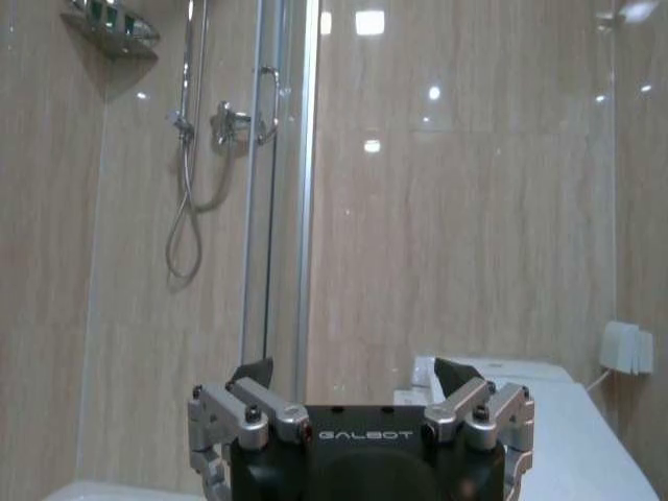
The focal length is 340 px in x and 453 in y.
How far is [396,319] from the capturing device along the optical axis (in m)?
1.201

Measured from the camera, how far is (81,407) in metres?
1.260

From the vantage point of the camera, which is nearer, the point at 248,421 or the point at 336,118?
the point at 248,421

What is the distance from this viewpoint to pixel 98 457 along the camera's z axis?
123.7 cm

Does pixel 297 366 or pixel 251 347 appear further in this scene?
pixel 297 366

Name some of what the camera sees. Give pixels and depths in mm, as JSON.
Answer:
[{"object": "beige wall", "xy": [459, 230], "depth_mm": 1210}, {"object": "shower hose", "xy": [189, 210], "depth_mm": 1289}]

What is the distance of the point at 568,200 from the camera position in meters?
1.188

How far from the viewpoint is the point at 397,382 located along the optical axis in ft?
3.870

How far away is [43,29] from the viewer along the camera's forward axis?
1.086m

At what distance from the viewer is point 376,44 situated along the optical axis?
127.8 cm

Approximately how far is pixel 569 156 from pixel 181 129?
140.8 centimetres

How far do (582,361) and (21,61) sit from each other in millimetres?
1935

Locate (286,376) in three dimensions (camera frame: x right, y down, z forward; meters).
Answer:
(-0.176, 0.318, 1.194)

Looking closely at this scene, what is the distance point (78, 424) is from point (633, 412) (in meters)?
1.913

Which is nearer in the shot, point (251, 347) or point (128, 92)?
point (251, 347)

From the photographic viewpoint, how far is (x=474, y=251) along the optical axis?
1201mm

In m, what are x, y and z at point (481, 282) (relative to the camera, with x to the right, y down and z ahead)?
(0.512, 0.070, 1.189)

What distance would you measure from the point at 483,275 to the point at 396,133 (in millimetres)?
498
